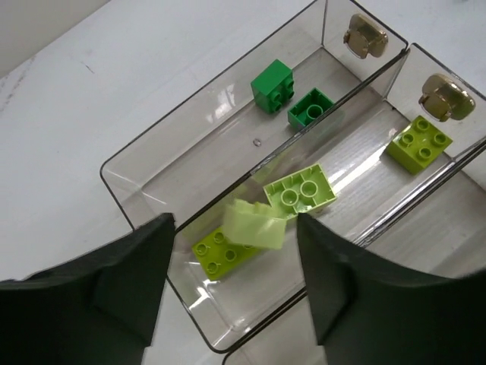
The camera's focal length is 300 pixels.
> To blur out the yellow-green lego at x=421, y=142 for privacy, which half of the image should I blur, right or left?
Right.
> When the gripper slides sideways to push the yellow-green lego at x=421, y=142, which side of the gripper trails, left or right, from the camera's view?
Left.
